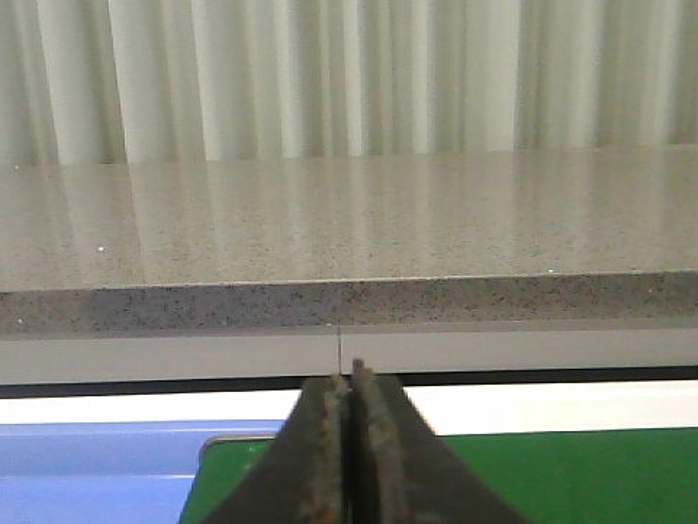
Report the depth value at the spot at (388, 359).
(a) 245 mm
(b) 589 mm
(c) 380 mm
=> (b)
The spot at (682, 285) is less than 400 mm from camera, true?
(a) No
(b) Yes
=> (a)
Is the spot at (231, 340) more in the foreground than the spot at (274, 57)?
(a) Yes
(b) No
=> (a)
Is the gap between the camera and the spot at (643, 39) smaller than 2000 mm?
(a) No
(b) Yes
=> (b)
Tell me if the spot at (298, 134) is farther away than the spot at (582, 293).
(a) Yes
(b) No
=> (a)
